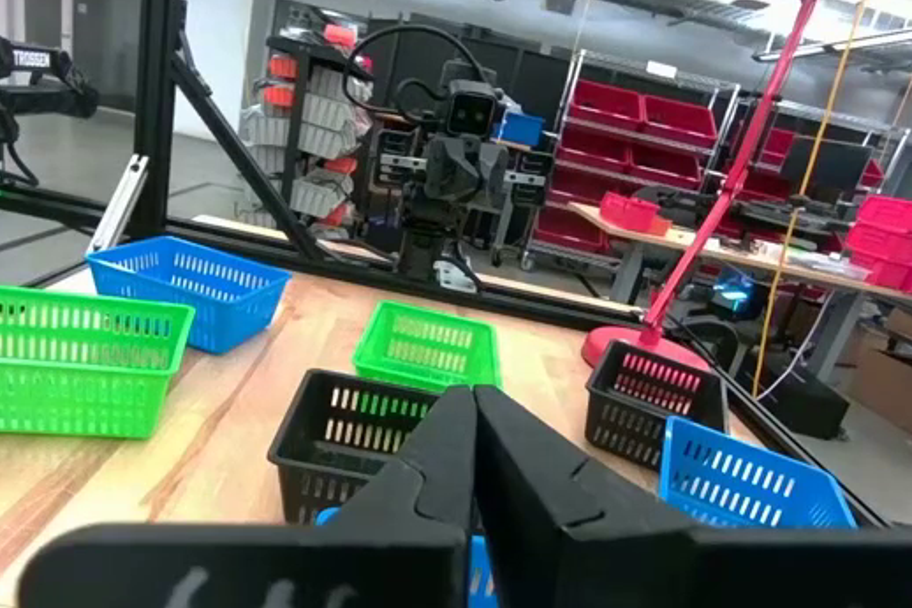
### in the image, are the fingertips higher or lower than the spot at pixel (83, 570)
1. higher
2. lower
1

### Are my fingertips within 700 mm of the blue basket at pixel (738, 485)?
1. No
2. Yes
2

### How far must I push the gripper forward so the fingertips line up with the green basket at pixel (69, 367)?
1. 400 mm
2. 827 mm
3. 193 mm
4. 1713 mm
3

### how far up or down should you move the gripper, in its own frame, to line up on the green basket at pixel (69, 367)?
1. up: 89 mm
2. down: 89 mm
2

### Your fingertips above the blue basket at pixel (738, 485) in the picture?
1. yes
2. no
1

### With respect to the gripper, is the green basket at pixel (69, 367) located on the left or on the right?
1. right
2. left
2

